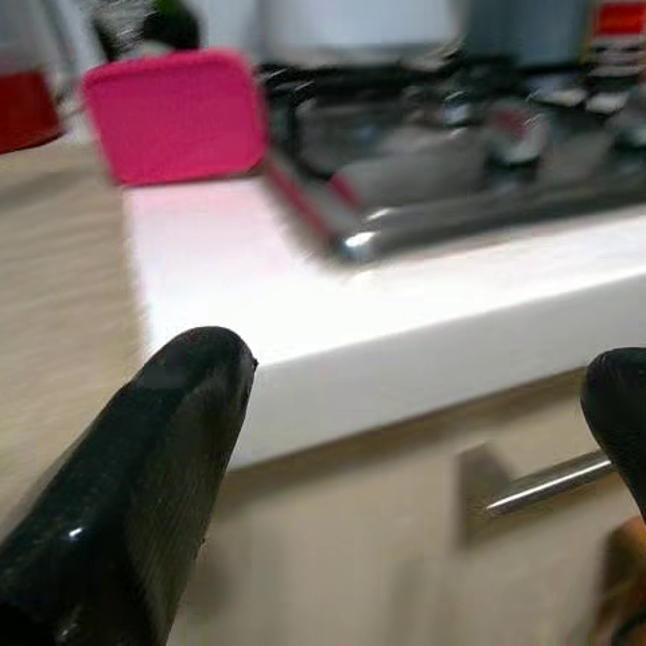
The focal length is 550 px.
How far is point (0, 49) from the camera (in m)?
0.40
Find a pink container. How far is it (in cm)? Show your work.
Pixel: (175, 117)
Endpoints: (96, 130), (261, 104)
Apparent size = sqrt((261 - 96)^2 + (130 - 104)^2) = 167 px
True size: about 9.6 cm
Distance = focal length * true size / apparent size = 550 * 9.6 / 167 = 31.6 cm
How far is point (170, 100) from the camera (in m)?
0.31
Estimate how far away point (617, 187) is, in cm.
24.7
